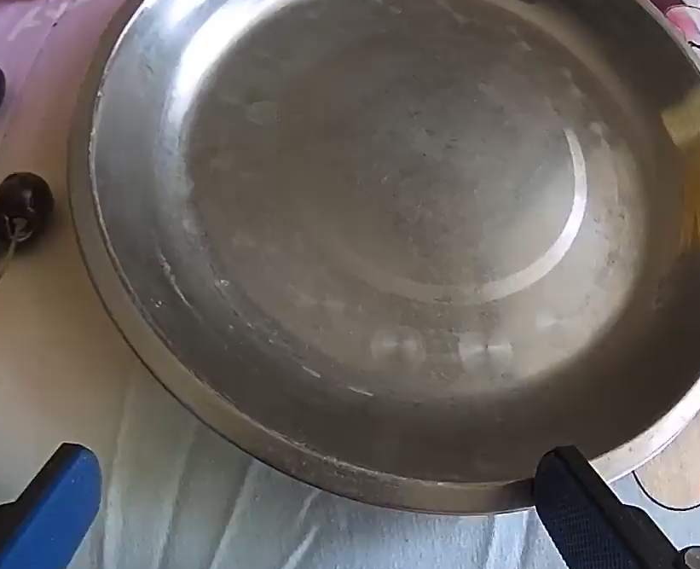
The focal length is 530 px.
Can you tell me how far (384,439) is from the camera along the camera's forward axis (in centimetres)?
13.3

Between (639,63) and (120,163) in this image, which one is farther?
(639,63)

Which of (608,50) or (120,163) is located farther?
(608,50)

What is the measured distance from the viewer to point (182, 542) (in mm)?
125

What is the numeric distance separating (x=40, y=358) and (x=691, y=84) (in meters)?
0.26

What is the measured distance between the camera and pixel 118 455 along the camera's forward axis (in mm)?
133

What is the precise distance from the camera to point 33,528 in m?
0.07

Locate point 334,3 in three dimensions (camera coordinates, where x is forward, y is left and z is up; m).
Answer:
(0.199, 0.005, 0.119)

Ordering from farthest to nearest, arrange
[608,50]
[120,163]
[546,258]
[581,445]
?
[608,50] > [546,258] > [120,163] > [581,445]

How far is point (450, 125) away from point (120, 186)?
11.7cm

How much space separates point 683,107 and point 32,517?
243 millimetres

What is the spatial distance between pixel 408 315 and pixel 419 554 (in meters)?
0.07

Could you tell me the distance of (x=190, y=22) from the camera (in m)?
0.17

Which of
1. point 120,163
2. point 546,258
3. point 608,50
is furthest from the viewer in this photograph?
point 608,50

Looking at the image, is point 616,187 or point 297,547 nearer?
point 297,547

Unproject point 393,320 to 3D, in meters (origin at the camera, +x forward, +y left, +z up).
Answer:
(0.158, -0.013, -0.011)

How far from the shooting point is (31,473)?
0.13 metres

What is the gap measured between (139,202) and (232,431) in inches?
3.10

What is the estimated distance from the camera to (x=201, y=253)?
15.8 centimetres

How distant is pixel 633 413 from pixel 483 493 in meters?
0.05

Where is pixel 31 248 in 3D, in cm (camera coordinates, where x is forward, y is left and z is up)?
(15.5, 10.9, 1.3)

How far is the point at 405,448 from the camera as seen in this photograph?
12.9cm

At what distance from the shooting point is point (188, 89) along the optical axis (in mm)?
175
